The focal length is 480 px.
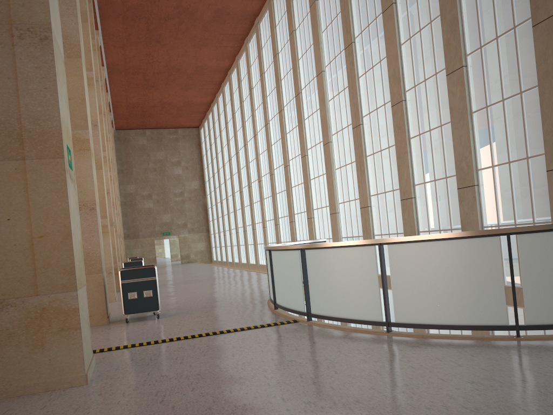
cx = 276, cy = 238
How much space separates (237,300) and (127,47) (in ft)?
89.8

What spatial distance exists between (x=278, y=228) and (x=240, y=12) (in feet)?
48.3

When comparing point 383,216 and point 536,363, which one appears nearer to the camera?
point 536,363

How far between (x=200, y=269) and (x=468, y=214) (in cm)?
2995

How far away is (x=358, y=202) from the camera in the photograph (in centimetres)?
2141

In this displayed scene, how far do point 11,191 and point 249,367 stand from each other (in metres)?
4.50

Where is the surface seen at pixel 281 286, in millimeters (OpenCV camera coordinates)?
(118, 1217, 12306)

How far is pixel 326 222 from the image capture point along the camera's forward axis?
2515 cm

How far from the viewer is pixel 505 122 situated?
12.8 metres

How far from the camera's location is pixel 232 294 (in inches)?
728

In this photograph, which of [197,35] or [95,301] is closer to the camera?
[95,301]

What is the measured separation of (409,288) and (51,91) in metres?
6.75

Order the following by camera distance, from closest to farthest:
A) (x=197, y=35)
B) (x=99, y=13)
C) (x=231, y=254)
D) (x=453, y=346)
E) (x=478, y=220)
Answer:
(x=453, y=346)
(x=478, y=220)
(x=99, y=13)
(x=197, y=35)
(x=231, y=254)

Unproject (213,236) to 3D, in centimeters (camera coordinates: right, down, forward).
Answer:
(-790, -24, 6001)

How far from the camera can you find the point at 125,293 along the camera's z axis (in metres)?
13.5

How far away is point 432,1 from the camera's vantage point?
15.3 meters

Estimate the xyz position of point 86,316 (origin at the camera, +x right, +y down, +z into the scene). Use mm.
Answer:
(-3311, 1352, 8335)

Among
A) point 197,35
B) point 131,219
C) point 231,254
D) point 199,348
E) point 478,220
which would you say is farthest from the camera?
point 131,219

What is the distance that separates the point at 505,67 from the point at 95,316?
1313cm

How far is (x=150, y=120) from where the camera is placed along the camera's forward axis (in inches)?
2215

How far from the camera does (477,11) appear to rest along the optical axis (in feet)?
43.9

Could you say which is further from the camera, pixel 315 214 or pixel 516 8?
pixel 315 214

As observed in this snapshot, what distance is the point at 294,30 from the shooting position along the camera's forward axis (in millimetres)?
26670
